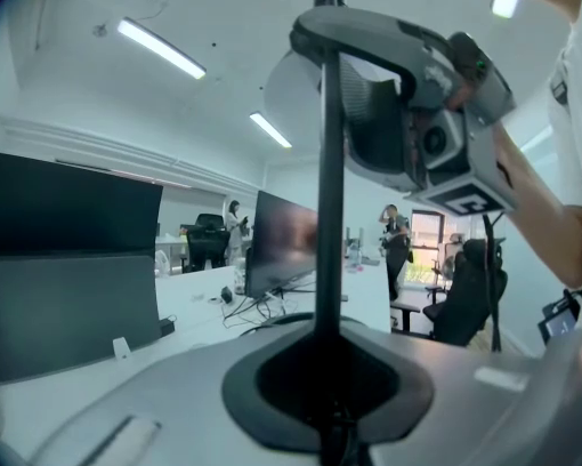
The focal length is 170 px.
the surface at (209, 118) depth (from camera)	3.12 m
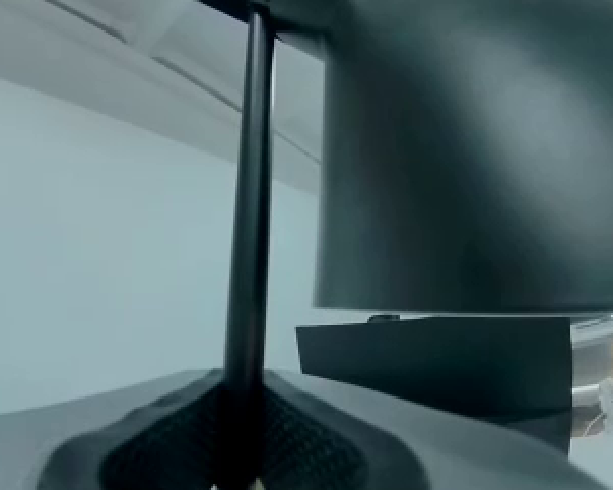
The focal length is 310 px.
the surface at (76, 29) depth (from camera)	1.47 m
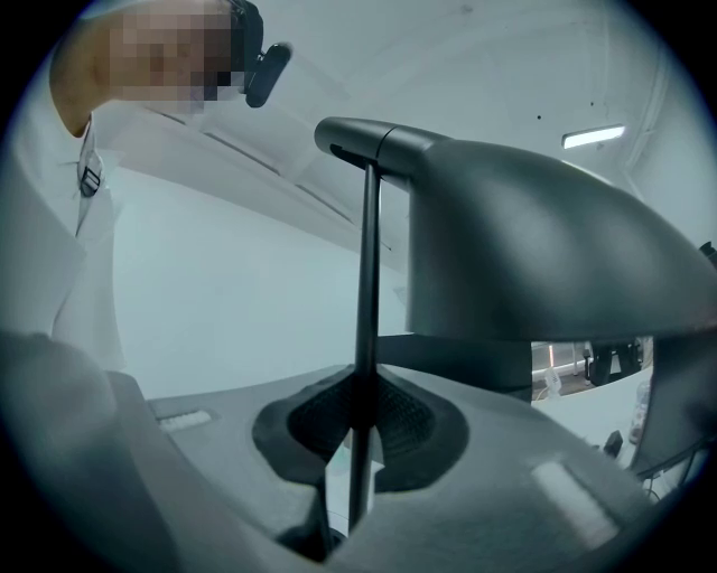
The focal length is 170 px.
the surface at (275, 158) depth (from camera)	1.94 m
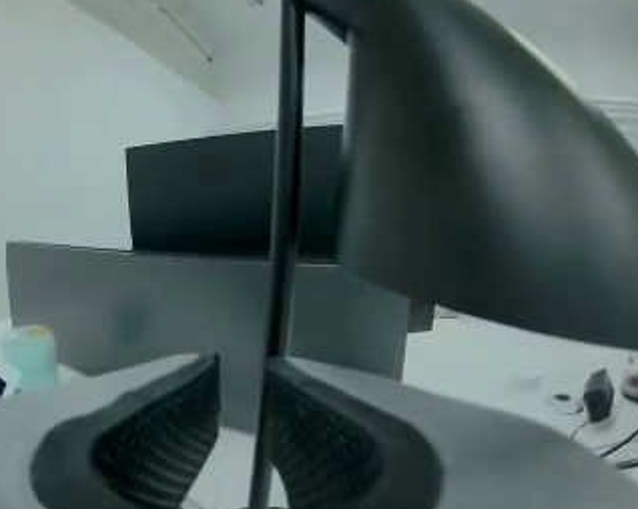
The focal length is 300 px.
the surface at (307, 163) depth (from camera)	0.52 m
